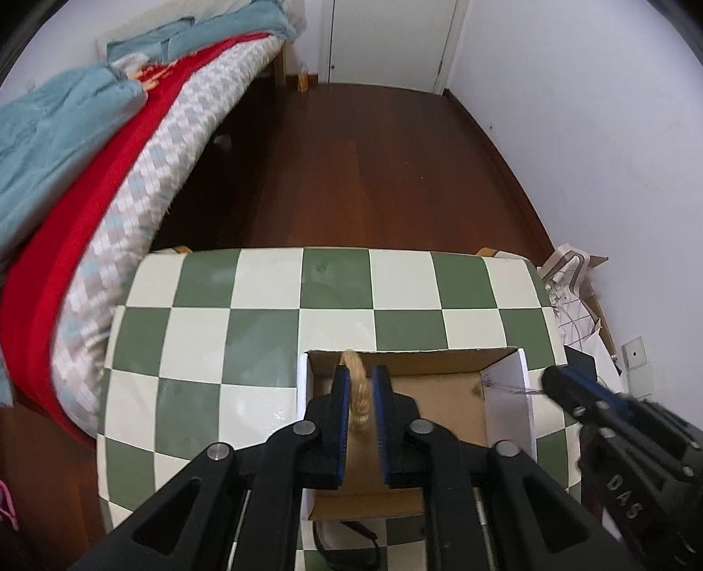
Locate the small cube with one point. No small cube in this image.
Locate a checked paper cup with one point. Can't see any checked paper cup.
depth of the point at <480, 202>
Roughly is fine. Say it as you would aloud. One hundred nine centimetres.
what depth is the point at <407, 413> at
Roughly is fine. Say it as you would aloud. Eight centimetres.
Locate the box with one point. <440, 402>
